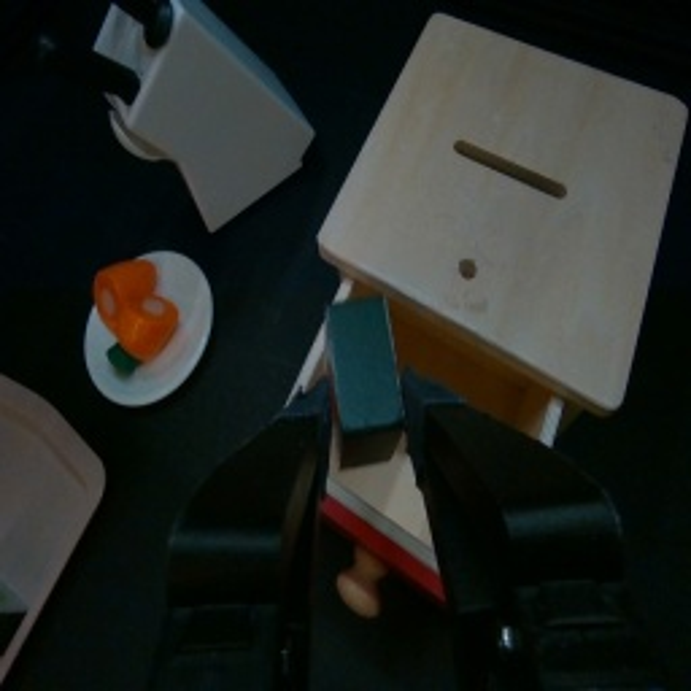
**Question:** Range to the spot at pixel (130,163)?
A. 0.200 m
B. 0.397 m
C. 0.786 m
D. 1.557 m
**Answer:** B

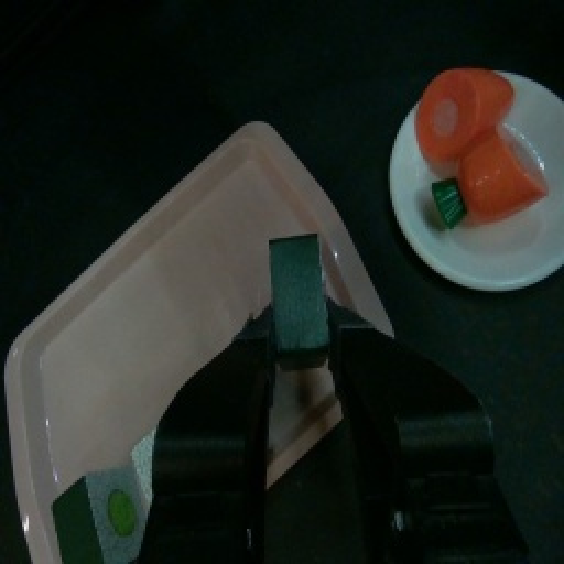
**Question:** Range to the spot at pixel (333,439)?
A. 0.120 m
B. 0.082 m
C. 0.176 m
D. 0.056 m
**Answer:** C

